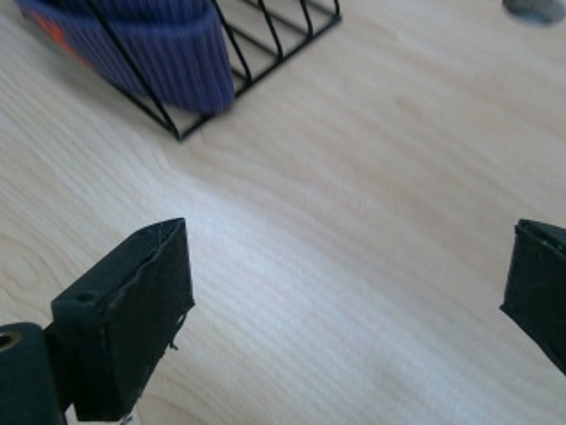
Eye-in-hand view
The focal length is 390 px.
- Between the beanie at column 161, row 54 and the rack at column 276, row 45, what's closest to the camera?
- the beanie
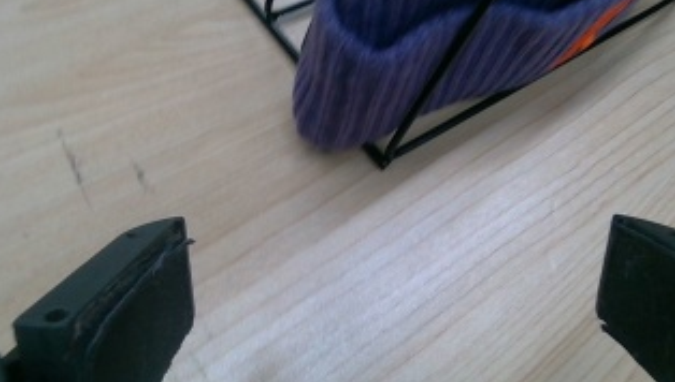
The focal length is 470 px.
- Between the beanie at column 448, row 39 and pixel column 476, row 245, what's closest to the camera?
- the beanie at column 448, row 39
